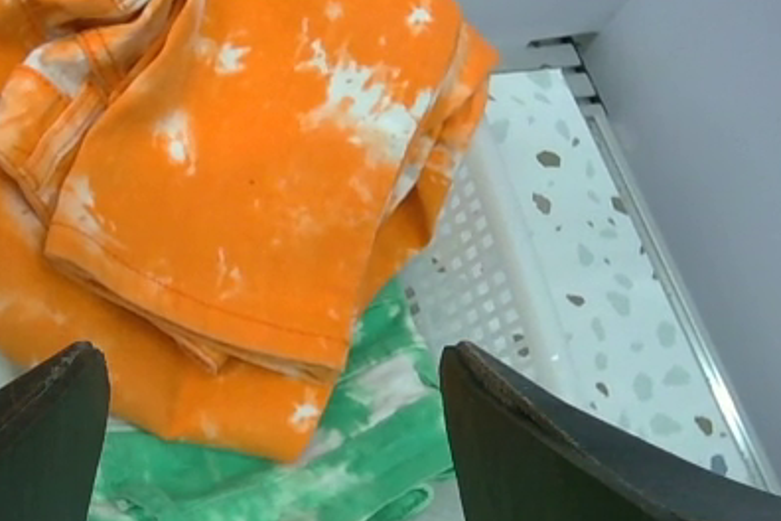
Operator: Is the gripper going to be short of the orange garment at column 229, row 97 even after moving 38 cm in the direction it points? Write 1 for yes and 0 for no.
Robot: 0
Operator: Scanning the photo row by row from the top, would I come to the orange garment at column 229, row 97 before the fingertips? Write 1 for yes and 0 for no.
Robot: 1.
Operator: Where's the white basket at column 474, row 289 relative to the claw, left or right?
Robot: Should be right.
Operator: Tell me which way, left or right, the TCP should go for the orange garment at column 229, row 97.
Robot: My answer: left.
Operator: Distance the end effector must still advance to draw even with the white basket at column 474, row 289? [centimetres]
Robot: 17.7 cm from the fingertips.
